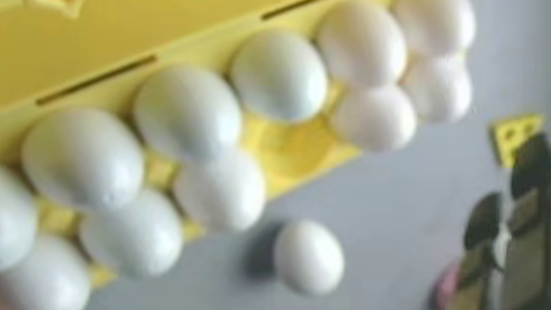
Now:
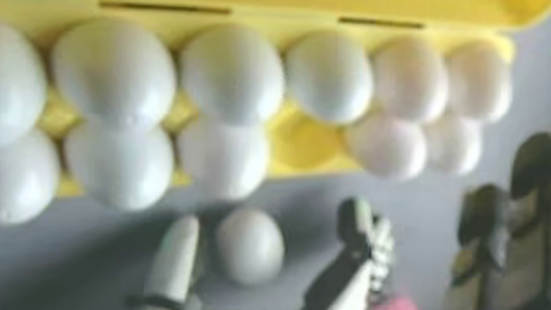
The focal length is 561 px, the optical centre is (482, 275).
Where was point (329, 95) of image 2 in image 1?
[283, 96]
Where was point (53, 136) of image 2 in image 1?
[65, 234]
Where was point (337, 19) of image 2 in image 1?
[261, 18]
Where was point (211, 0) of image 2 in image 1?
[132, 55]
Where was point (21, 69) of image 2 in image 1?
out of view
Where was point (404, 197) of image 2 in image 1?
[427, 160]
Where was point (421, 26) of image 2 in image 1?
out of view
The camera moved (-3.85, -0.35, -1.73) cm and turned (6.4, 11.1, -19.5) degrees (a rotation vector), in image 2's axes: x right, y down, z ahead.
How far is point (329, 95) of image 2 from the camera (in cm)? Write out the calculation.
Same point in image 1: (283, 96)
Lens distortion: small
With the camera's turn undone = (283, 96) rotated by (-6.4, -11.1, 19.5) degrees = (229, 74)
Parallax in x = 229 - 329 = -100 px
Pixels from centre = 229 - 482 = -253 px
Depth = (focal length * move right - pixels from centre * move ahead) / parallax = (561 * (-3.85) - (-253) * (-1.73)) / (-100) = (-2159.85 - 437.69) / (-100) = -2597.54 / (-100) = 26.0 cm
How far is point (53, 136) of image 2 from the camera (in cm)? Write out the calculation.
Same point in image 1: (65, 234)
Lens distortion: small
With the camera's turn undone = (65, 234) rotated by (-6.4, -11.1, 19.5) degrees = (-86, 114)
Parallax in x = -86 - 53 = -139 px
Pixels from centre = -86 - 482 = -568 px
Depth = (focal length * move right - pixels from centre * move ahead) / parallax = (561 * (-3.85) - (-568) * (-1.73)) / (-139) = (-2159.85 - 982.64) / (-139) = -3142.49 / (-139) = 22.6 cm
